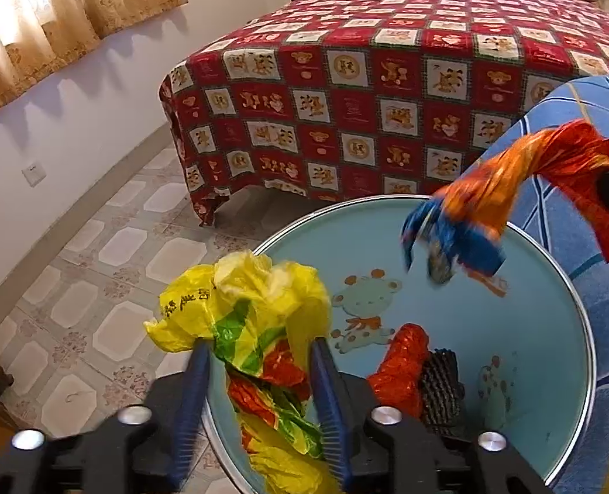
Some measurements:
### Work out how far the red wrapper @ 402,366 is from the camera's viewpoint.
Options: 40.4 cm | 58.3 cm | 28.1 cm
28.1 cm

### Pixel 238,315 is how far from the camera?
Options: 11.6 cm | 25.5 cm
11.6 cm

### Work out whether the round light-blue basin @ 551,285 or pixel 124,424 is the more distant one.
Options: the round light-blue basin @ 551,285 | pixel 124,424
the round light-blue basin @ 551,285

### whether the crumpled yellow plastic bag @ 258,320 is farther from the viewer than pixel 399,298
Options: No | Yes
No

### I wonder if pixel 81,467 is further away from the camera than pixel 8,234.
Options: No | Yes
No

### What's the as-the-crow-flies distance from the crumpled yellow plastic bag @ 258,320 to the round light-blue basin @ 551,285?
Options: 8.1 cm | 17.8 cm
17.8 cm

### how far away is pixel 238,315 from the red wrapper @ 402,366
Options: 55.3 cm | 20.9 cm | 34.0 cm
20.9 cm

